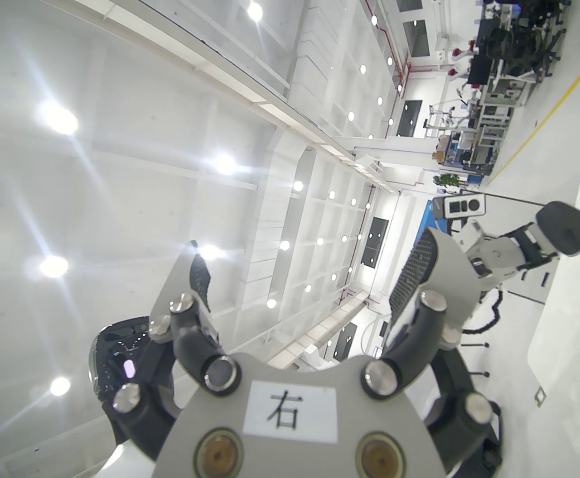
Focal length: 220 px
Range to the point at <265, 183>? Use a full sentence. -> In this image, the depth of the point at <265, 183> is roughly 4.31m.
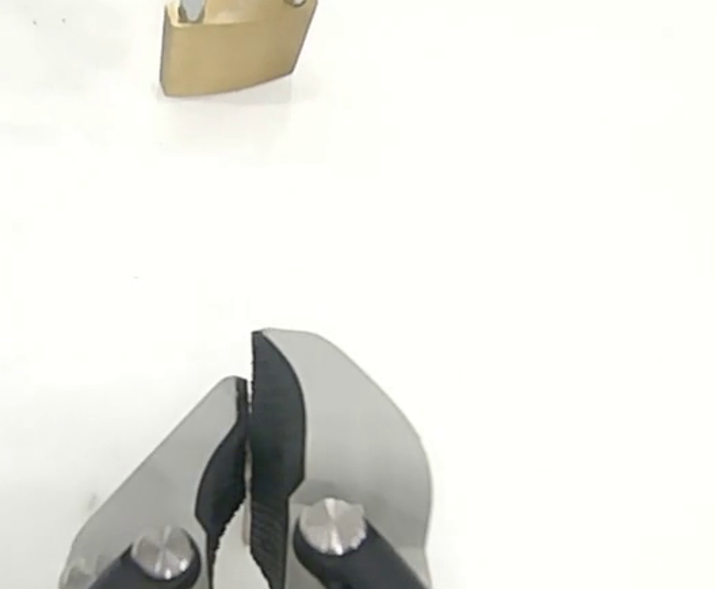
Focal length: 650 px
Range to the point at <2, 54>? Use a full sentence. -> In this image, the depth of the point at <2, 54> is roughly 0.19m.
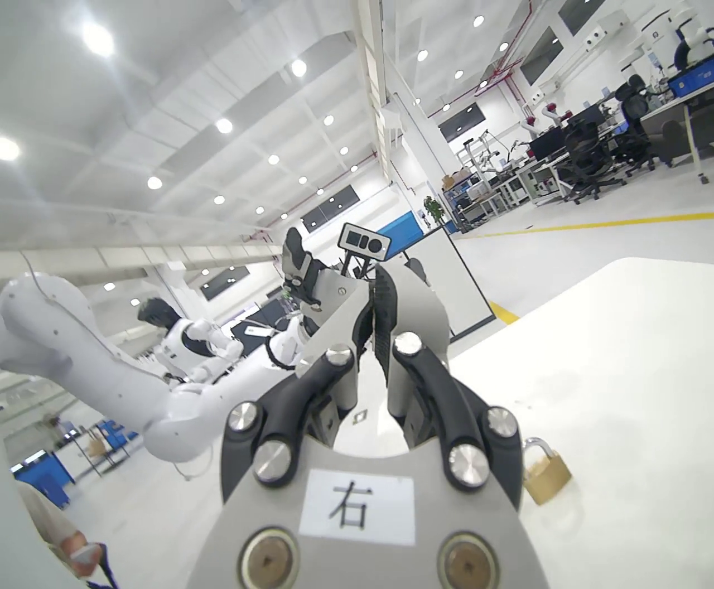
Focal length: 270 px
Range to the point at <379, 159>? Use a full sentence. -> In this image, the depth of the point at <379, 159> is roughly 6.40m.
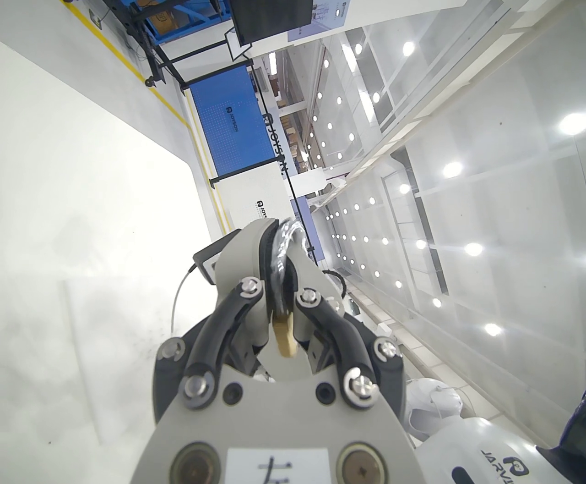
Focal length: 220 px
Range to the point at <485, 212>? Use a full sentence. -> In this image, the depth of the point at <485, 212> is roughly 3.10m.
